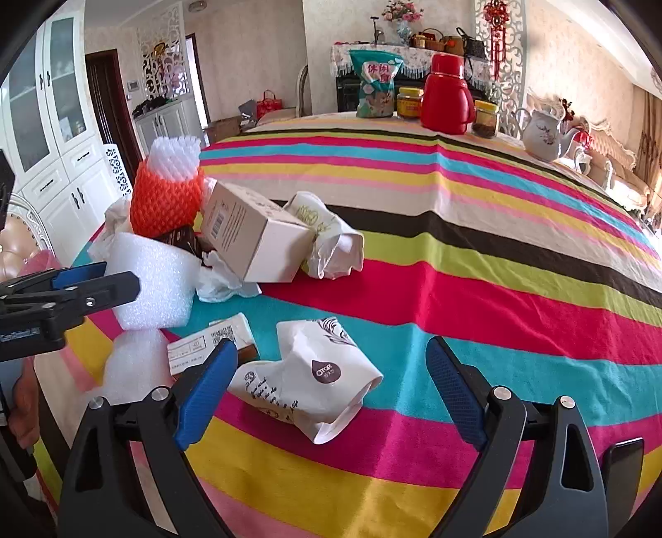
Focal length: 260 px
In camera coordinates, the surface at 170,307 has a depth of 17.0cm.
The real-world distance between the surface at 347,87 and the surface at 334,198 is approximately 213.0cm.
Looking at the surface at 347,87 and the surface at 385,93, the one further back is the surface at 347,87.
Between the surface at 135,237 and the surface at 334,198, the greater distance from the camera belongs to the surface at 334,198.
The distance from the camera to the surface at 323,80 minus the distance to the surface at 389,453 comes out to 192.0cm.
